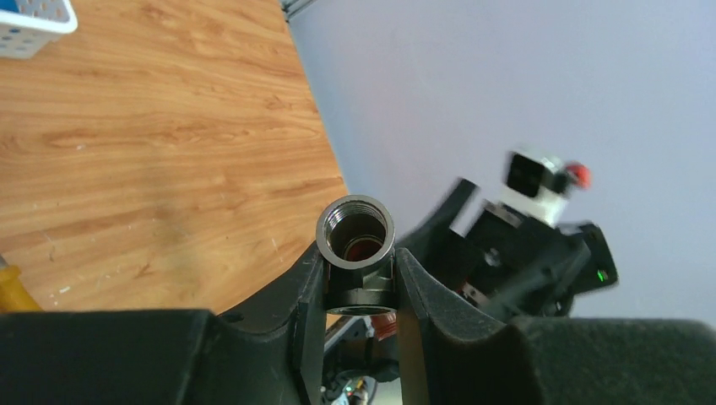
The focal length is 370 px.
1. What's the range from the camera to the point at (246, 294)?
A. 9.7 in B. 4.7 in C. 20.3 in D. 42.4 in
C
2. Camera-to-point at (366, 141) range?
A. 70.8 in B. 35.4 in
B
3. distance from camera to the point at (268, 146)?
A. 14.0 in B. 25.8 in C. 47.5 in
B
4. Which would the camera see as farther away: the point at (163, 89) or the point at (301, 271)?
A. the point at (163, 89) B. the point at (301, 271)
A
5. Is the point at (37, 273) nearer than 19 in to the camera or not?
A. Yes B. No
A
6. Guess how far the point at (45, 300) is from the lens.
A. 7.3 in B. 12.8 in C. 4.1 in D. 22.4 in
B
